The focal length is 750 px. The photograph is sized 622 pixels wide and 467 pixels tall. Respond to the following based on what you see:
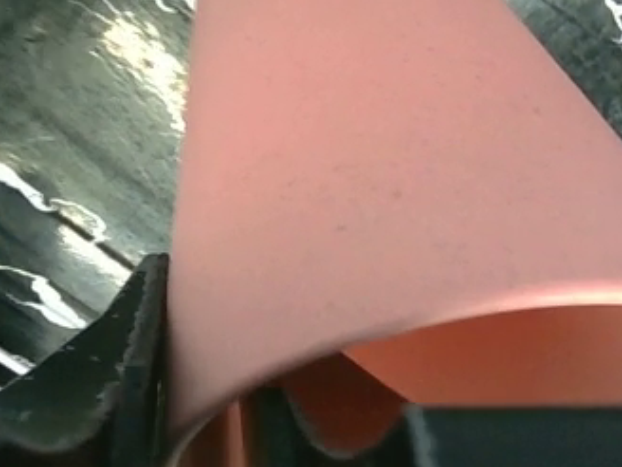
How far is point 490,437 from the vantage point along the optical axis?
37mm

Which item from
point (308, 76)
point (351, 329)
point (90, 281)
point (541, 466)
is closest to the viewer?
point (541, 466)

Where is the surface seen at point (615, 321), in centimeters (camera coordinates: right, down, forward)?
(4.9, 1.4, 12.9)

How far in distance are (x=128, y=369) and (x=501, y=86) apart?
2.52 inches

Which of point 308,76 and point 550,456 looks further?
point 308,76

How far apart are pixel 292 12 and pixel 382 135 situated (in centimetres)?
3.9

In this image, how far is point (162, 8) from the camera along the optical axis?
0.201m

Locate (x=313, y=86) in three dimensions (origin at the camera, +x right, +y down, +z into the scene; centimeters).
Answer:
(0.0, -2.2, 11.2)

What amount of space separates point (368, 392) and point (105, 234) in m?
0.183

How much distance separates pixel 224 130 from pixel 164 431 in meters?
0.048

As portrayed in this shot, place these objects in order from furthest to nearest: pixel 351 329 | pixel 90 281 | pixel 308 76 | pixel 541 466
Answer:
pixel 90 281 → pixel 308 76 → pixel 351 329 → pixel 541 466

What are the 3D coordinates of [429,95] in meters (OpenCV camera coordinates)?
(0.016, -0.019, 0.105)

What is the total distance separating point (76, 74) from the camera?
8.36 inches

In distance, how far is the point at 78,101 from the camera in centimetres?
21.8

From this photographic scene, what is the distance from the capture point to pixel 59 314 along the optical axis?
0.274 meters

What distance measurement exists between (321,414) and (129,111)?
16.3 cm

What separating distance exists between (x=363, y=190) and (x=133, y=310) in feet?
0.135

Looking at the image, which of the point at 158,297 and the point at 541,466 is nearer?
the point at 541,466

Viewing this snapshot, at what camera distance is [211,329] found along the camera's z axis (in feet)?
0.321

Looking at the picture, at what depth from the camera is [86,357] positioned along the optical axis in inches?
3.66

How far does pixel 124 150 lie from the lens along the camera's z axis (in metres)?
0.230

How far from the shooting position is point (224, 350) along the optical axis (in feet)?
0.306

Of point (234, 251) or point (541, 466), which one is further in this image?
point (234, 251)
